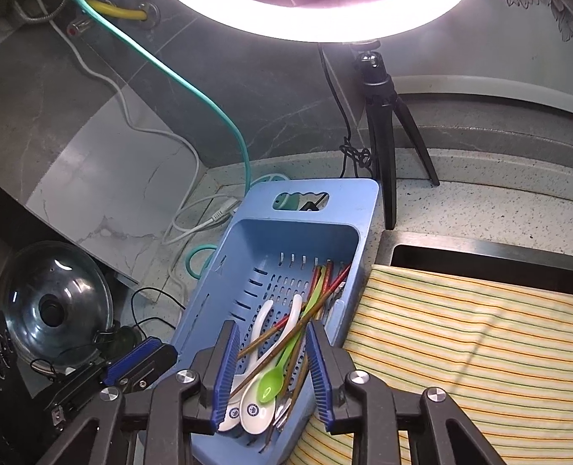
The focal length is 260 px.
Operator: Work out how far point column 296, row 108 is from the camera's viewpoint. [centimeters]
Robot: Somewhere near 34.2 cm.
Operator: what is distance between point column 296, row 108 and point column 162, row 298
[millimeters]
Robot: Estimated: 409 mm.
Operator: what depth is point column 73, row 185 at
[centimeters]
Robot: Roughly 32.1 cm from the viewpoint.
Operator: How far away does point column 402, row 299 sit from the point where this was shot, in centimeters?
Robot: It's 22.5 cm away.
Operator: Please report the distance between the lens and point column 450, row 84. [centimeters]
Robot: Looks like 25.1 cm.
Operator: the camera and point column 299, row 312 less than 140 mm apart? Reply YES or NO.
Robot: NO
